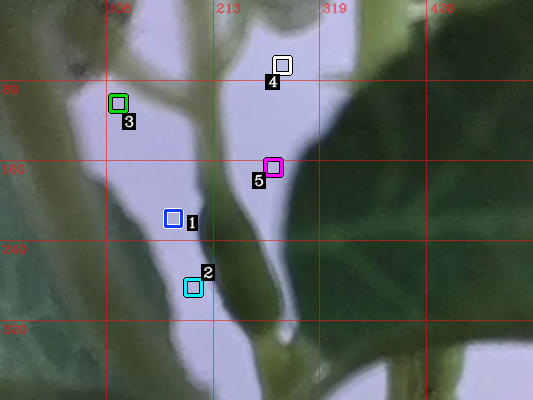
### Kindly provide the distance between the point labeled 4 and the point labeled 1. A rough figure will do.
Around 12 centimeters.

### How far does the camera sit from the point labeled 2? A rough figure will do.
Around 41 centimeters.

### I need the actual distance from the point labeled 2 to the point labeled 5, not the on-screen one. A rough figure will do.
Around 9 centimeters.

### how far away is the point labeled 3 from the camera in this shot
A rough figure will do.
Around 41 centimeters.

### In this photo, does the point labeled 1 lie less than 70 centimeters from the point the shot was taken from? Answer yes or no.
Yes.

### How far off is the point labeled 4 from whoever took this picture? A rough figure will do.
Around 41 centimeters.

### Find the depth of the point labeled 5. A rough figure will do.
Around 42 centimeters.

